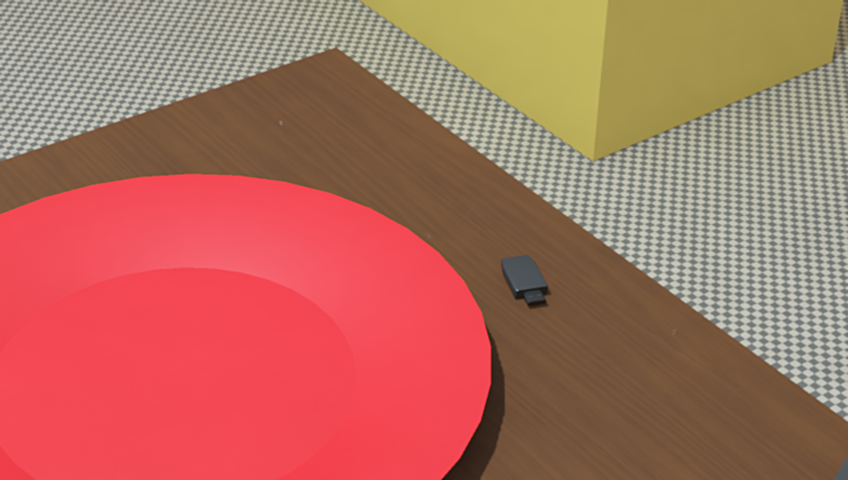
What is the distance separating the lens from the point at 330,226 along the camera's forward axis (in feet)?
2.32

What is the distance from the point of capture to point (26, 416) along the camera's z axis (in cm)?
62.1

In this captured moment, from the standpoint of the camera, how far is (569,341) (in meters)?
0.67

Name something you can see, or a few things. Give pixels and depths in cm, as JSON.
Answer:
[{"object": "plug", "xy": [524, 279], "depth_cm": 69.3}]

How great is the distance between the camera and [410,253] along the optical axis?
690 mm

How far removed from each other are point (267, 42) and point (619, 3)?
2.183 ft

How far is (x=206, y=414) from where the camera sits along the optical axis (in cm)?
62.4

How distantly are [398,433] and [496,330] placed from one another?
3.32 inches

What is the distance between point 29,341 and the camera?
65.6 centimetres

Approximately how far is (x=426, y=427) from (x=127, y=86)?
2.05 metres

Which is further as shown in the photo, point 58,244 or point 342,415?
point 58,244

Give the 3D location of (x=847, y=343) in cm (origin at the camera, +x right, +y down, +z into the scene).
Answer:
(53.6, 13.1, 210.3)

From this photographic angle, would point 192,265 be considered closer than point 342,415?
No

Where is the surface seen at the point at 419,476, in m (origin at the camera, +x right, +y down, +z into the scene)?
(-0.002, 0.083, 0.583)

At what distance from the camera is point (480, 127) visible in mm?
2500

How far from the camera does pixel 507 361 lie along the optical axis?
2.159ft

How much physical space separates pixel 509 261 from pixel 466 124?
5.948 feet

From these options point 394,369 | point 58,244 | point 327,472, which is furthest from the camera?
point 58,244
